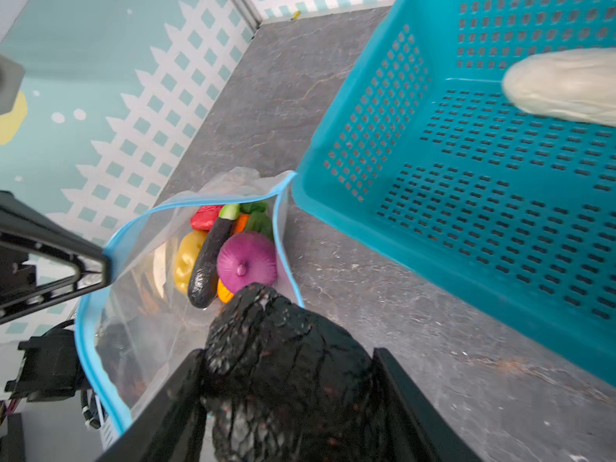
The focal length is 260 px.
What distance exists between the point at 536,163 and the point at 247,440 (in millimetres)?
315

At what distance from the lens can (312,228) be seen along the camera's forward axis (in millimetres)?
358

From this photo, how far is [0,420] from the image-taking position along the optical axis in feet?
1.860

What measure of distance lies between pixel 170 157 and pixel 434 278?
0.715 metres

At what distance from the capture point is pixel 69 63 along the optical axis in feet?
1.555

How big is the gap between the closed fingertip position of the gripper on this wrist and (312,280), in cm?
23.6

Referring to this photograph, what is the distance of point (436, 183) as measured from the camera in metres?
0.291

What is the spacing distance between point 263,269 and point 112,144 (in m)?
0.546

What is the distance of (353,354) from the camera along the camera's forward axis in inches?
3.22

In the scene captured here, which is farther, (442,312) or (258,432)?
(442,312)

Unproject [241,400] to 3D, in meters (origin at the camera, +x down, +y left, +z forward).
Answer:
(0.044, 0.019, 0.072)

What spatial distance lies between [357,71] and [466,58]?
5.23 inches

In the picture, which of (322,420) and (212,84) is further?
(212,84)

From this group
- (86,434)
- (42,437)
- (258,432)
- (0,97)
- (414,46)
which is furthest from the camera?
(42,437)

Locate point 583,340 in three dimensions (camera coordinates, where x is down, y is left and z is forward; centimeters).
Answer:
(4.8, -12.8, 13.2)

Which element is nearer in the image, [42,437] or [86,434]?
[86,434]

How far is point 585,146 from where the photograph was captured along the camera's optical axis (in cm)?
23.9

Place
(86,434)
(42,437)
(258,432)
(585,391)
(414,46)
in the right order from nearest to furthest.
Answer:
(258,432) → (585,391) → (414,46) → (86,434) → (42,437)

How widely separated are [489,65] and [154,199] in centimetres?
74.6

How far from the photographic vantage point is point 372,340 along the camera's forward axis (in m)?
0.275

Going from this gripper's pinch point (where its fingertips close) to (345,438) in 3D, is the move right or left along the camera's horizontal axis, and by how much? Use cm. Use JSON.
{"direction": "right", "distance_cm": 1.7}

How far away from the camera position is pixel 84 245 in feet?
0.424

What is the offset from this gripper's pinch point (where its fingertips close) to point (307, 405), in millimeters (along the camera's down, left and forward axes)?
(-3, -7, -24)

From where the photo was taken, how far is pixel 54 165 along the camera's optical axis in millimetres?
516

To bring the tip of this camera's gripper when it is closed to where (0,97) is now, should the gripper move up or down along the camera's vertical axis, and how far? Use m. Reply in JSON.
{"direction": "up", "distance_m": 0.115}

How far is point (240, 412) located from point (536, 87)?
1.052 ft

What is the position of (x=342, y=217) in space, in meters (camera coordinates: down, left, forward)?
(-0.011, -0.027, 0.215)
